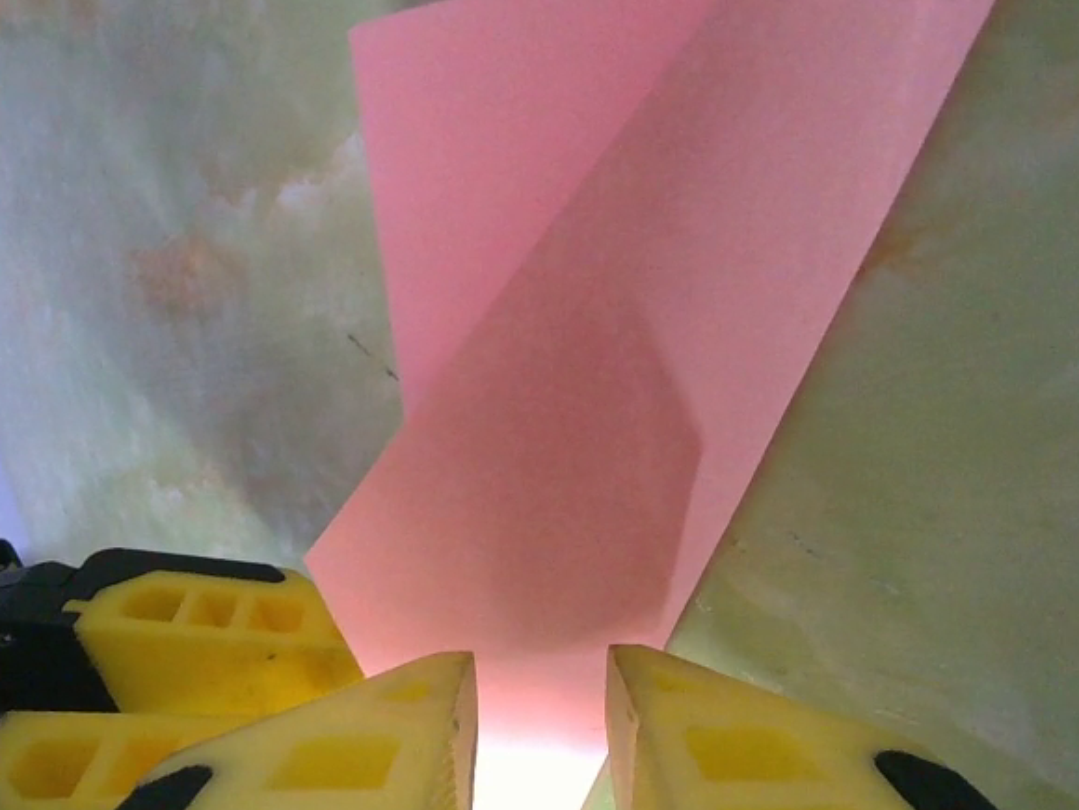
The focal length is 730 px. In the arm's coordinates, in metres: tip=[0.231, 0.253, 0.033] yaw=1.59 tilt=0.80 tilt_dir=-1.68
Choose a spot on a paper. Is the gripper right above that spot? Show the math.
Paper: at (549, 501)
Going straight down, the gripper lands at: (642, 612)
Offset right in the picture ≈ -0.018 m
Offset up in the picture ≈ 0.012 m
Picture right, in the arm's axes = (cos(yaw), sin(yaw)) = (cos(1.59), sin(1.59)) = (-0.019, 1.000)
Picture up, in the arm's axes = (-sin(yaw), cos(yaw)) = (-1.000, -0.019)
Move = offset right × picture right + offset up × picture up = -0.018 × (-0.019, 1.000) + 0.012 × (-1.000, -0.019) = (-0.012, -0.018) m
Target = tip + move = (0.231, 0.253) + (-0.012, -0.018) = (0.219, 0.235) m
Distance to move = √((-0.012)² + (-0.018)²) = 0.022 m
Lined up (within 0.02 m)? 0.022 ≥ 0.02, so no
